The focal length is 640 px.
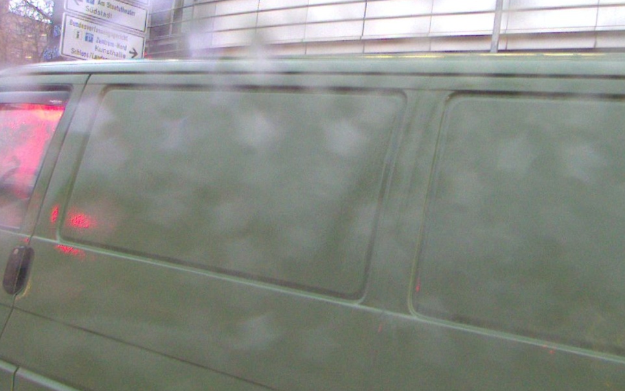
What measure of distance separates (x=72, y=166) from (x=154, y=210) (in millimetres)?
412

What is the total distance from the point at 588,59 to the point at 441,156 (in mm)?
405

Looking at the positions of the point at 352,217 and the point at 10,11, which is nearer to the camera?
the point at 352,217

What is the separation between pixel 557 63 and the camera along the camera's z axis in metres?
1.41

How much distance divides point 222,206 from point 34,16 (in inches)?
608

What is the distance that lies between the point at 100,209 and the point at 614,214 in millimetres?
1491

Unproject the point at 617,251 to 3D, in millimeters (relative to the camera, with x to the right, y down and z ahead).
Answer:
(568, 100, 1180)

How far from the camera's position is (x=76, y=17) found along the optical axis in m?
15.4

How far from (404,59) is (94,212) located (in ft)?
3.48

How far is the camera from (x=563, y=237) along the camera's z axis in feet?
3.95

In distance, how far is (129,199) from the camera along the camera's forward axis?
1.96 m

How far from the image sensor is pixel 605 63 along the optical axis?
4.71 feet

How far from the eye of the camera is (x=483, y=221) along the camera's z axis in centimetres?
123

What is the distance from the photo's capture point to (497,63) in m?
1.54

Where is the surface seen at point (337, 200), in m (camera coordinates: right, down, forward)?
(0.06, 0.01, 1.47)

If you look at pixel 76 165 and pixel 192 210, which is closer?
pixel 192 210

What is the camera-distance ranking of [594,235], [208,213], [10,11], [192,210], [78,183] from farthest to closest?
1. [10,11]
2. [78,183]
3. [208,213]
4. [192,210]
5. [594,235]

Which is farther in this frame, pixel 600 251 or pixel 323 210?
pixel 323 210

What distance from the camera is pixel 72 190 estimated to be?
2.08m

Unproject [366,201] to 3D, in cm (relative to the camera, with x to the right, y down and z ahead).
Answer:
(12, 1, 143)

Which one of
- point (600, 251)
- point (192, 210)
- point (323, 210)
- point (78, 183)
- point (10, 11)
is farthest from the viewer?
point (10, 11)

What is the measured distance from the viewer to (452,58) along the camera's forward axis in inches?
63.5

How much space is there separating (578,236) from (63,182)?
159 centimetres
